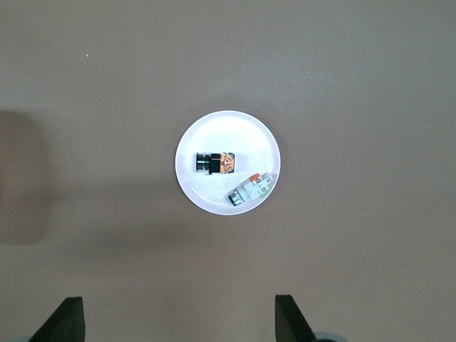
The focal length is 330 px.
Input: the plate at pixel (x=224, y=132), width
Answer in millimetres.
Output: 186 mm
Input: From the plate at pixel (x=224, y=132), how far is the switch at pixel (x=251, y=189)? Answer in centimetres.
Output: 11.1 cm
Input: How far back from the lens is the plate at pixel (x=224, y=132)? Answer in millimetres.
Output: 576 mm
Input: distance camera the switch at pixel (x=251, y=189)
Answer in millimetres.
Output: 559 mm
